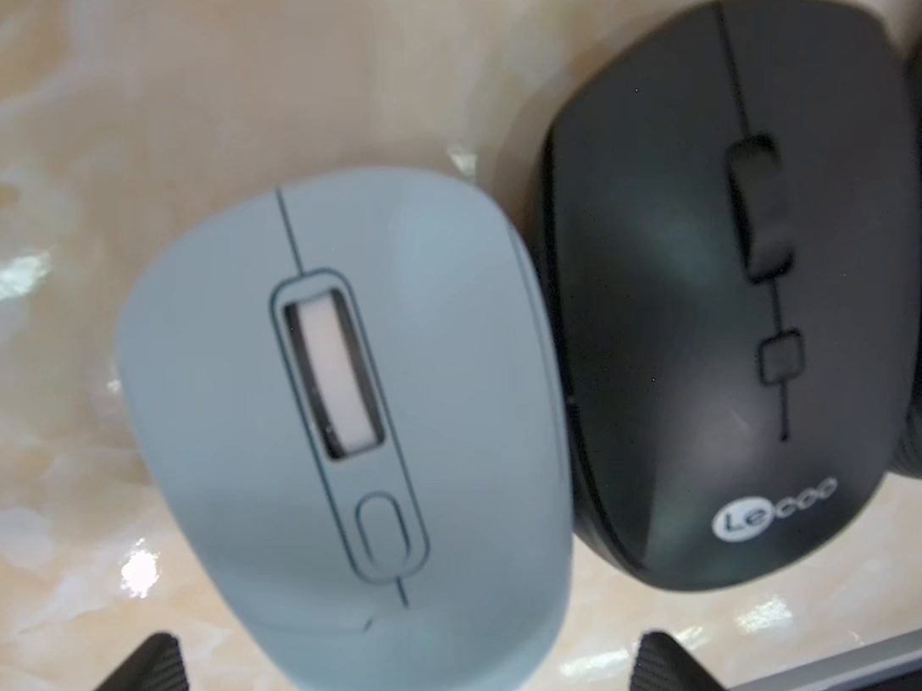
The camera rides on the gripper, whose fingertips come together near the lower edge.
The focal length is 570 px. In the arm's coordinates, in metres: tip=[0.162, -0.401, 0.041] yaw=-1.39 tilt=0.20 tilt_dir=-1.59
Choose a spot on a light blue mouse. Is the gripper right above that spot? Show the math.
Light blue mouse: pixel (356, 449)
Where the gripper would land: (414, 670)
Offset right in the picture ≈ -0.007 m
Offset up in the picture ≈ 0.045 m
Picture right, in the arm's axes = (cos(yaw), sin(yaw)) = (cos(-1.39), sin(-1.39)) = (0.180, -0.984)
Picture up, in the arm's axes = (-sin(yaw), cos(yaw)) = (0.984, 0.180)
Move = offset right × picture right + offset up × picture up = -0.007 × (0.180, -0.984) + 0.045 × (0.984, 0.180) = (0.043, 0.015) m
Target = tip + move = (0.162, -0.401) + (0.043, 0.015) = (0.205, -0.386) m
Distance to move = √(0.043² + 0.015²) = 0.046 m
Lined up (within 0.02 m)? 0.046 ≥ 0.02, so no
